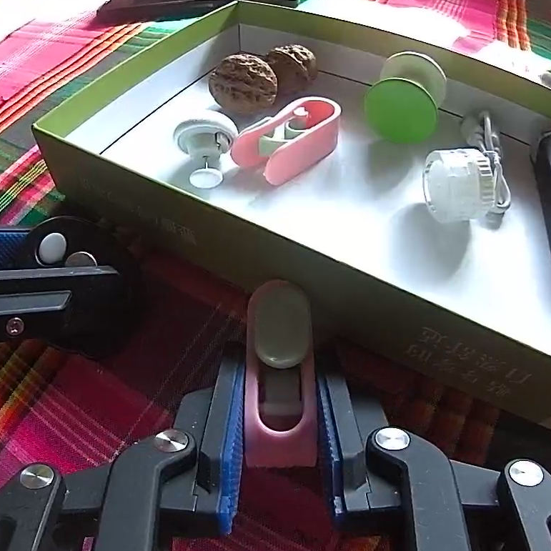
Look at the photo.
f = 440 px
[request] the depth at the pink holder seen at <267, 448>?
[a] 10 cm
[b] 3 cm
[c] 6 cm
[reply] a
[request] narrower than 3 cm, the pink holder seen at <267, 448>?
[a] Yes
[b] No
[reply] a
